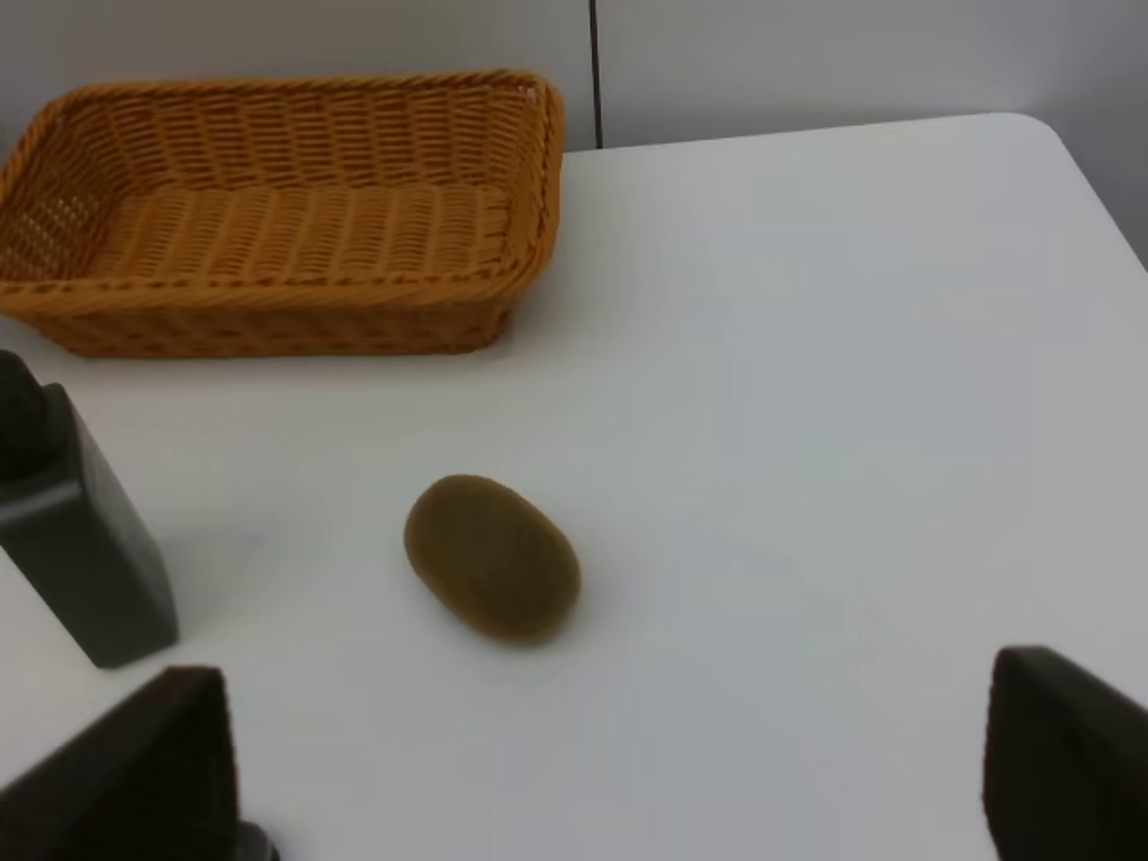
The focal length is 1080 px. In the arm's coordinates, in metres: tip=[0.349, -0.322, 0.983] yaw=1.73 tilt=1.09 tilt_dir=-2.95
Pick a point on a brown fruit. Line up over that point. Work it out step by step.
Brown fruit: pixel (492, 556)
Where the gripper would land: below the picture
Offset right in the picture ~ -0.047 m
Offset up in the picture ~ 0.185 m
Picture right, in the arm's axes = (cos(yaw), sin(yaw)) = (cos(1.73), sin(1.73)) = (-0.159, 0.987)
Picture up, in the arm's axes = (-sin(yaw), cos(yaw)) = (-0.987, -0.159)
Move = offset right * picture right + offset up * picture up = -0.047 * (-0.159, 0.987) + 0.185 * (-0.987, -0.159) = (-0.175, -0.076) m
New position = tip + move = (0.349, -0.322) + (-0.175, -0.076) = (0.174, -0.398) m
Length of the move = sqrt((-0.175)**2 + (-0.076)**2) = 0.191 m
Already lined up (within 0.02 m)? 0.191 >= 0.02, so no
